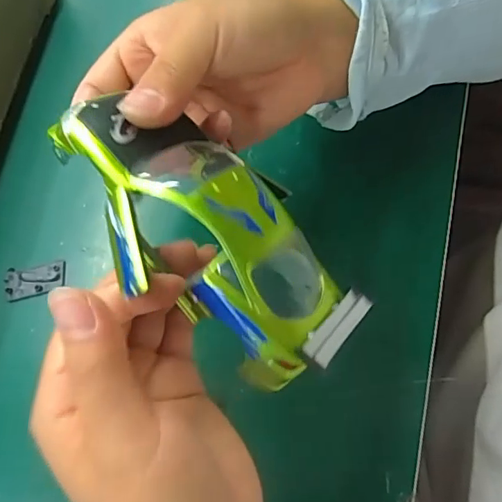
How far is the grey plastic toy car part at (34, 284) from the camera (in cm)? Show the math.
Opposite edges: (4, 286), (65, 277)
Real span ≈ 3.5 cm
Apparent span = √((65 − 4)² + (286 − 277)²) = 62 px
Focal length ≈ 490 px
Depth = focal length × real span ÷ apparent span = 490 × 3.5 ÷ 62 = 27.7 cm
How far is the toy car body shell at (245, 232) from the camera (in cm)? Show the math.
Opposite edges: (52, 125), (343, 344)
Real span ≈ 13.3 cm
Apparent span = √((343 − 52)² + (344 − 125)²) = 364 px
Depth = focal length × real span ÷ apparent span = 490 × 13.3 ÷ 364 = 17.9 cm
